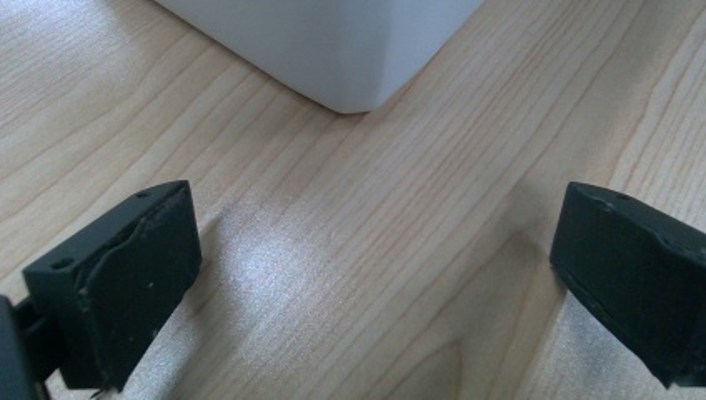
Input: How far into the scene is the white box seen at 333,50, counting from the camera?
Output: Around 7.9 cm
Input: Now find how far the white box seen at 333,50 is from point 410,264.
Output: Around 5.7 cm
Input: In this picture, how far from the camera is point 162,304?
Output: Around 7.2 cm
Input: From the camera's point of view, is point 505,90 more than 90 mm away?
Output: Yes
